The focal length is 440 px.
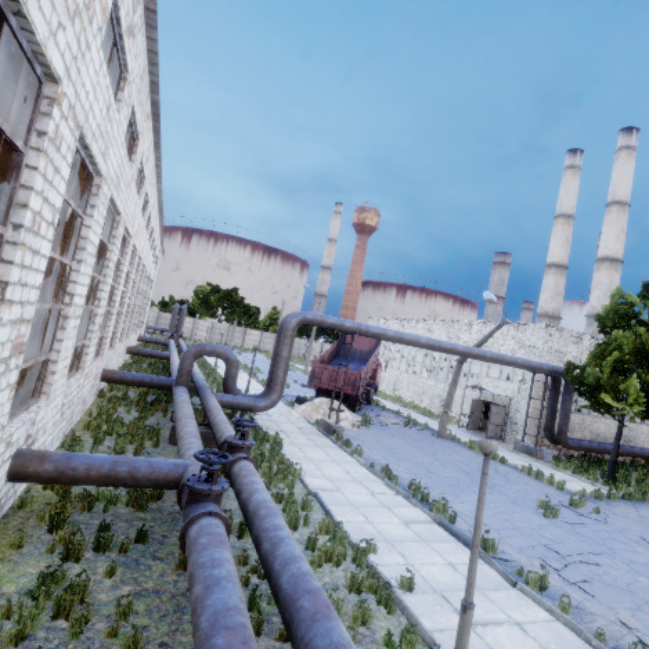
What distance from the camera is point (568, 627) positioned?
310 inches

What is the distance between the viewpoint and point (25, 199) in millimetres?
6065

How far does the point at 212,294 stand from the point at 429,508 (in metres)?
71.7

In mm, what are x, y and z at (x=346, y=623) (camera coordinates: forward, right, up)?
(7027, 374, -4655)

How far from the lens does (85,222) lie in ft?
33.8

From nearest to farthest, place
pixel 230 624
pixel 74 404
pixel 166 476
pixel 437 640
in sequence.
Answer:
pixel 230 624 → pixel 437 640 → pixel 166 476 → pixel 74 404

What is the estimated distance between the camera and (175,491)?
11.1 m

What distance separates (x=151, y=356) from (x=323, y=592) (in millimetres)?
29619

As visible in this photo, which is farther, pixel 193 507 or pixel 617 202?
pixel 617 202

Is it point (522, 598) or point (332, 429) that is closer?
point (522, 598)

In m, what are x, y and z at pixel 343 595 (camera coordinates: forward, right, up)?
(7.78, 0.37, -4.68)

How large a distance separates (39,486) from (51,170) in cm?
701

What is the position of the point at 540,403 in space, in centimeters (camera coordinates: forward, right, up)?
(2686, 1354, -492)

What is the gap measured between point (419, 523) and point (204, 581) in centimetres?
777

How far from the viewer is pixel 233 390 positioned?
19532 millimetres

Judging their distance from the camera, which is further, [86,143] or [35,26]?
[86,143]

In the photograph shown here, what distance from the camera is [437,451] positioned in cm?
2142

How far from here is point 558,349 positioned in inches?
1072

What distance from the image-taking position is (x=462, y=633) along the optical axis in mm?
5540

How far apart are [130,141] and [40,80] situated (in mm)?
9398

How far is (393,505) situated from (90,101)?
39.0ft

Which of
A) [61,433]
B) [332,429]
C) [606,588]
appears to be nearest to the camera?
[606,588]

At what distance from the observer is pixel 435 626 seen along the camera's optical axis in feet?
24.0
